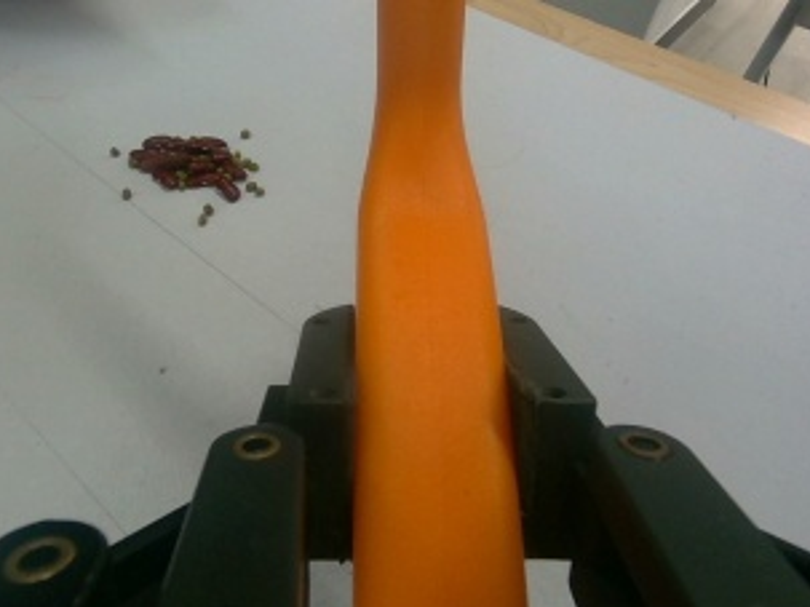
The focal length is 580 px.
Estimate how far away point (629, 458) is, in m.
0.069
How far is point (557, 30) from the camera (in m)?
0.450
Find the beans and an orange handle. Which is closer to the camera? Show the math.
Beans: pixel (191, 161), depth ≈ 28.9 cm
Orange handle: pixel (426, 332), depth ≈ 9.0 cm
Comparison: 9.0 < 28.9
Closer to the camera: orange handle
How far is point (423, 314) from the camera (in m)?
0.092
